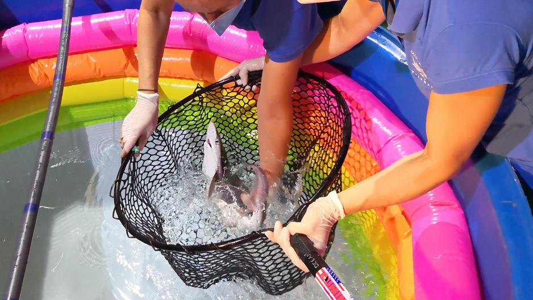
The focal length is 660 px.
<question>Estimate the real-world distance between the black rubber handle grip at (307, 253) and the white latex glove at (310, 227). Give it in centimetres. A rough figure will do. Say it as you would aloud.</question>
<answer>Five centimetres.</answer>
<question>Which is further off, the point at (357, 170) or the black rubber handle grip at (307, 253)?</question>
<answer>The point at (357, 170).</answer>
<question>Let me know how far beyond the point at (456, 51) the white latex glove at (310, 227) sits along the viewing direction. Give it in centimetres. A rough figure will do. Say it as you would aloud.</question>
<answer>Thirty centimetres.</answer>
